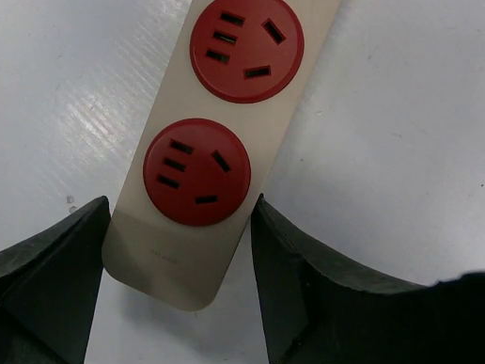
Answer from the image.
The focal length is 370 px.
After releasing the beige power strip at (177, 262), which way in the camera image should the wrist move to get to the cream power strip at (266, 0), left or right?
Answer: Right
If a divider were set up midway between the beige power strip at (177, 262) and the cream power strip at (266, 0), which compartment would the beige power strip at (177, 262) end up in, from the camera's view: left or right?
Answer: Left
